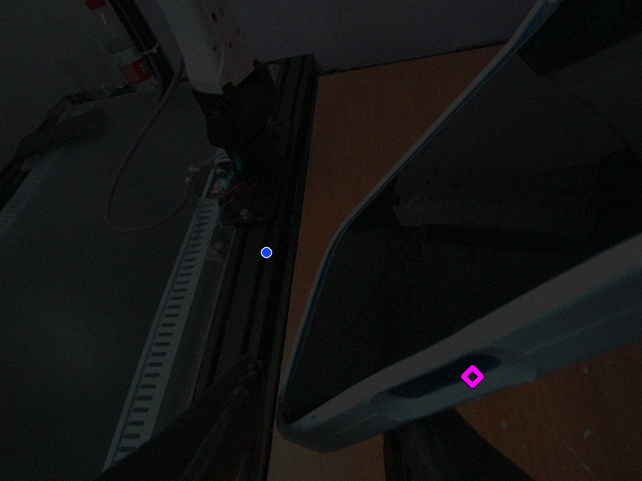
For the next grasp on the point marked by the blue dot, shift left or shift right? left
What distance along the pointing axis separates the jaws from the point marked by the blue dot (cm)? 33 cm
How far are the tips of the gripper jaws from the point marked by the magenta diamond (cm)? 5 cm
